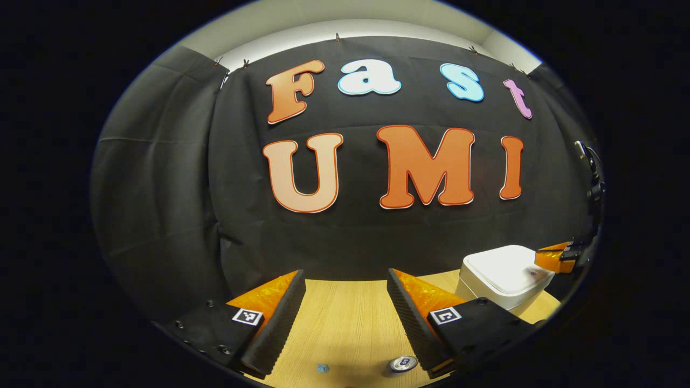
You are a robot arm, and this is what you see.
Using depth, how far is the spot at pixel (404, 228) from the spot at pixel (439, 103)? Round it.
Approx. 51 cm
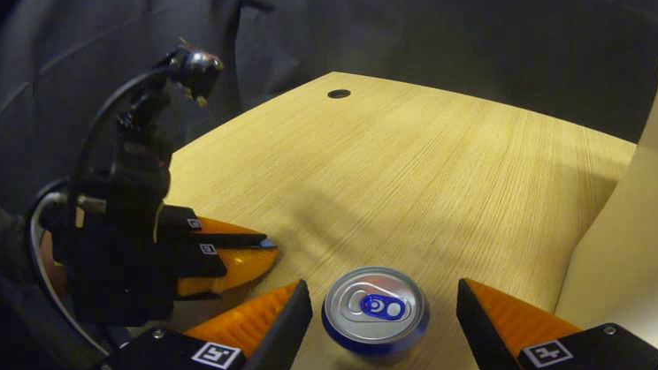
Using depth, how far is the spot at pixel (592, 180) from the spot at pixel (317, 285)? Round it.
Approx. 40 cm
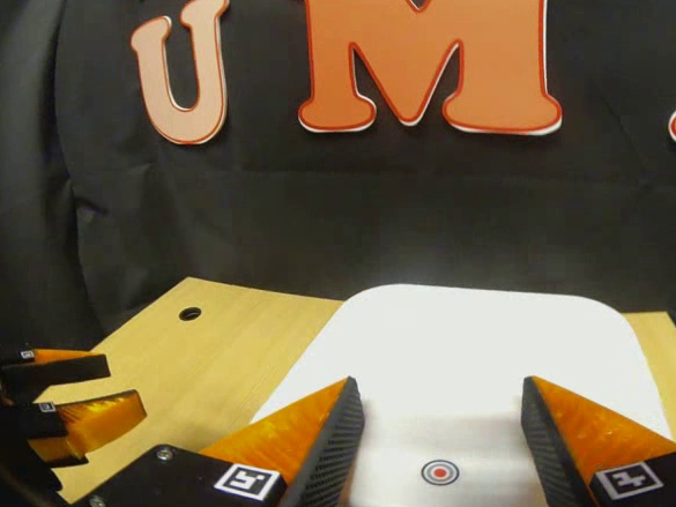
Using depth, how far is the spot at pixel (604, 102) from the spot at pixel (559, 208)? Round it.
Approx. 18 cm
